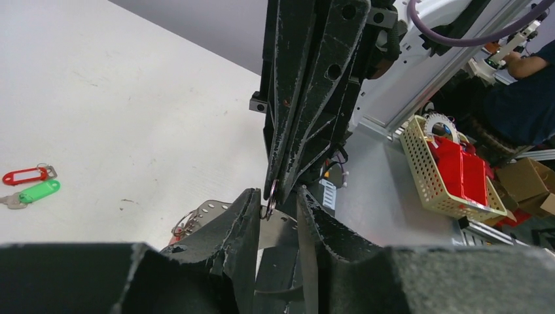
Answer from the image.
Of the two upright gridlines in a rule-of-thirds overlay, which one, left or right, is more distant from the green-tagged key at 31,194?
right
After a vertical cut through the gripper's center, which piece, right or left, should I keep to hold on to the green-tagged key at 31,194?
left
